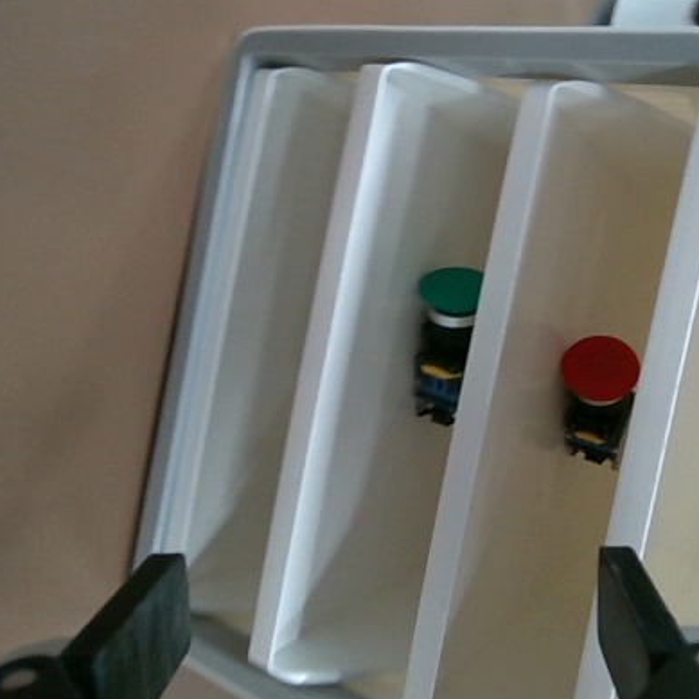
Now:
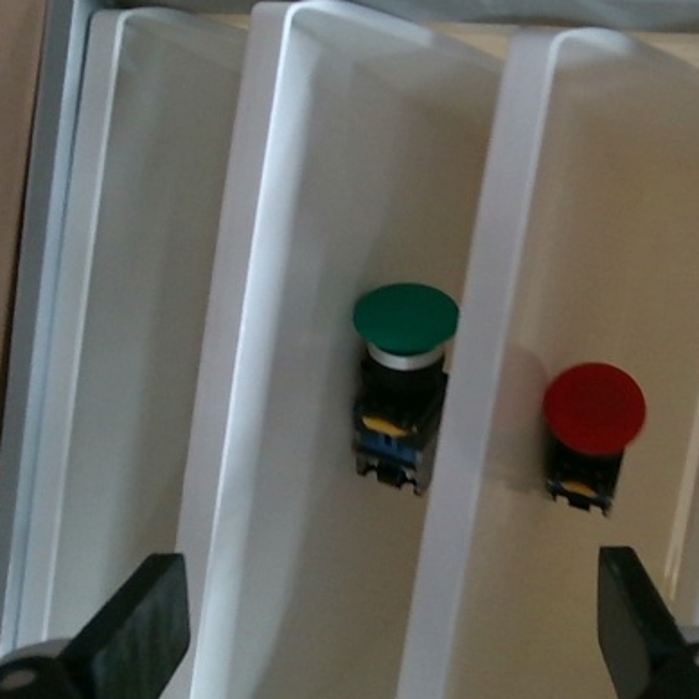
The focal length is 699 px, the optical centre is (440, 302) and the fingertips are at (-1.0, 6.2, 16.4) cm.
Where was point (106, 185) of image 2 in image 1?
[254, 193]
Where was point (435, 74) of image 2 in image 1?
[482, 113]
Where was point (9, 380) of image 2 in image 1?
[179, 329]
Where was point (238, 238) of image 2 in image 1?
[339, 234]
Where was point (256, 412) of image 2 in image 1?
[342, 368]
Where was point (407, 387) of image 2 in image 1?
[455, 341]
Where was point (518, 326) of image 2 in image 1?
[526, 307]
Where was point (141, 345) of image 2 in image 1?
[266, 309]
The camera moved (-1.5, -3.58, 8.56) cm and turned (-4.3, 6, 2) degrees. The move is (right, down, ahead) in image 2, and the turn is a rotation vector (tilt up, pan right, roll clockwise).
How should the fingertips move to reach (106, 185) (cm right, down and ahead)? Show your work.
In image 1: (254, 193)
Lens distortion: small
Corrected for the turn = (254, 193) rotated by (4.3, -6, -2) degrees = (165, 142)
Parallax in x = 165 − 106 = 59 px
Pixels from centre = 165 − 440 = -275 px
Depth = (focal length × move right − pixels from centre × move ahead) / parallax = (699 × (-1.5) − (-275) × 8.56) / 59 = (-1048.5 − (-2354)) / 59 = 1305.5 / 59 = 22.1 cm
Right of the camera = (x − centre x) × depth / focal length = (106 − 440) × 22.1 / 699 = -10.6 cm
Down from the camera = (y − centre y) × depth / focal length = (185 − 302) × 22.1 / 699 = -3.7 cm
From the fingertips = (right, down, depth) − fingertips = (-10.6, -3.7, 22.1) − (-1.0, 6.2, 16.4) = (-9.6, -9.9, 5.7) cm
Would the fingertips close on that exact spot? no
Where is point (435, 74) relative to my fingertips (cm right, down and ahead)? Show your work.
In image 1: (482, 113)
Lens distortion: small
Corrected for the turn = (482, 113) rotated by (4.3, -6, -2) degrees = (401, 55)
Parallax in x = 401 − 435 = -34 px
Pixels from centre = 401 − 440 = -39 px
Depth = (focal length × move right − pixels from centre × move ahead) / parallax = (699 × (-1.5) − (-39) × 8.56) / (-34) = (-1048.5 − (-333.84)) / (-34) = -714.66 / (-34) = 21.0 cm
Right of the camera = (x − centre x) × depth / focal length = (435 − 440) × 21.0 / 699 = -0.2 cm
Down from the camera = (y − centre y) × depth / focal length = (74 − 302) × 21.0 / 699 = -6.8 cm
From the fingertips = (right, down, depth) − fingertips = (-0.2, -6.8, 21.0) − (-1.0, 6.2, 16.4) = (0.8, -13.0, 4.6) cm
Would the fingertips close on that exact spot? no
